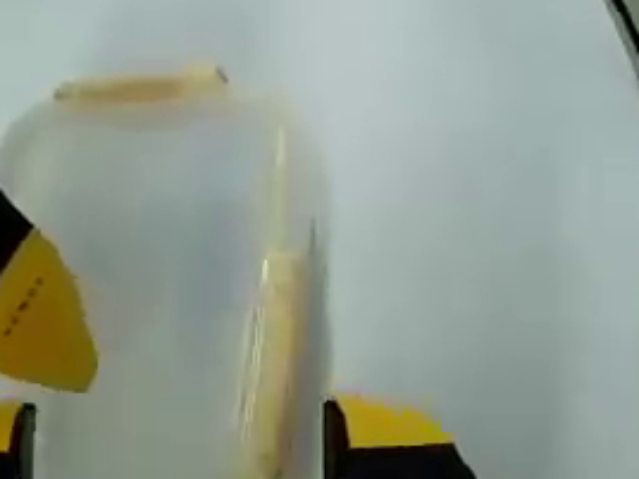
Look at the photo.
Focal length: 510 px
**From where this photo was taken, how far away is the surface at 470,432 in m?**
0.172 m

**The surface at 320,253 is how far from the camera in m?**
0.201 m

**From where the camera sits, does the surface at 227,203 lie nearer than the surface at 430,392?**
nope

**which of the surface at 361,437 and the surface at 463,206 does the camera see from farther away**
the surface at 463,206

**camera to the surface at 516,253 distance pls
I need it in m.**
0.190 m

